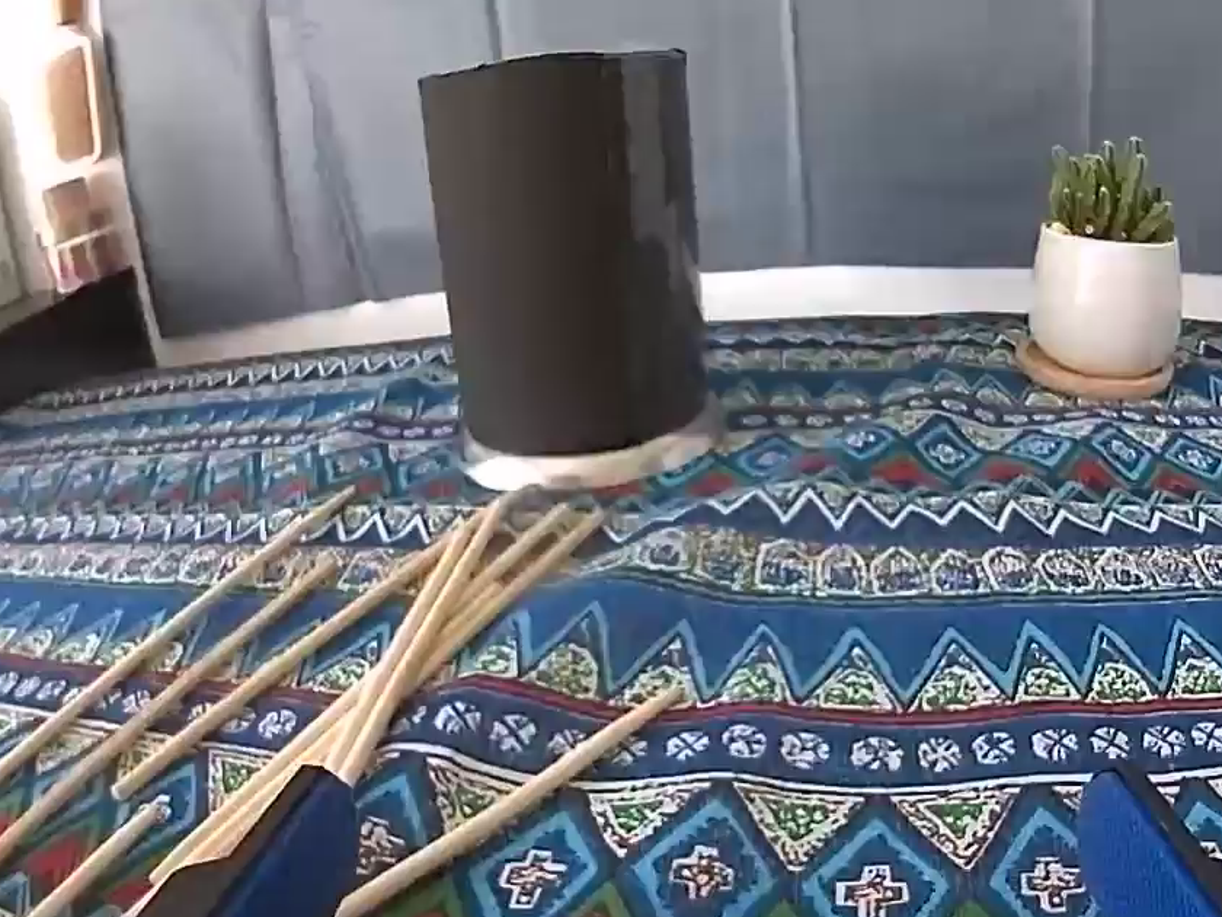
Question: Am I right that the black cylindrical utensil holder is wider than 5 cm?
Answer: yes

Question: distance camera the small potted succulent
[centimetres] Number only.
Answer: 37.3

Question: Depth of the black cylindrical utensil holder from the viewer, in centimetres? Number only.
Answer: 29.2

